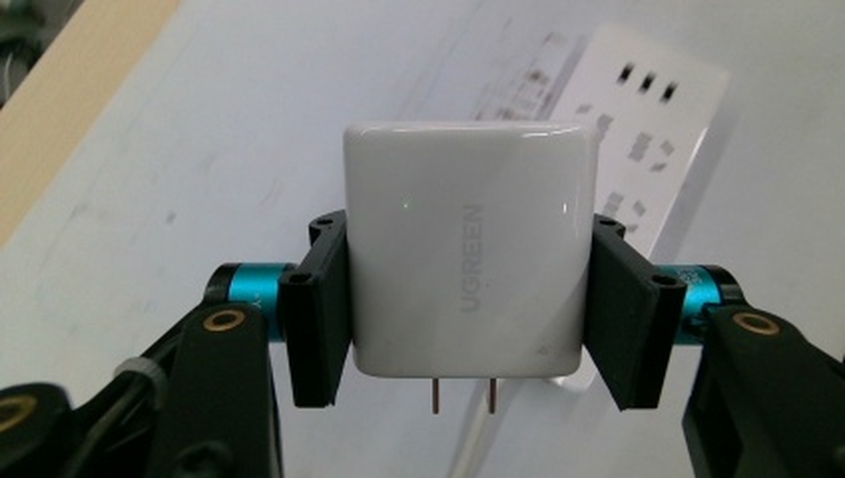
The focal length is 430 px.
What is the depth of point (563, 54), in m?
0.312
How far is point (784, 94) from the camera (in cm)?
29.9
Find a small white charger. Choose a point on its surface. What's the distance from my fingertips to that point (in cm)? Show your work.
Where the fingertips would meet: pixel (459, 267), depth ~ 11.4 cm
Small white charger: pixel (471, 194), depth ~ 8.3 cm
Ahead = object depth - fingertip depth = 8.3 - 11.4 = -3.1 cm
Right of the fingertips ~ 0.0 cm
Down from the fingertips ~ -1.6 cm
Straight-line distance = sqrt(ahead**2 + right**2 + down**2) = sqrt((-3.1)**2 + 0.0**2 + (-1.6)**2) = 3.5 cm
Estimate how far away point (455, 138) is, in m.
0.081
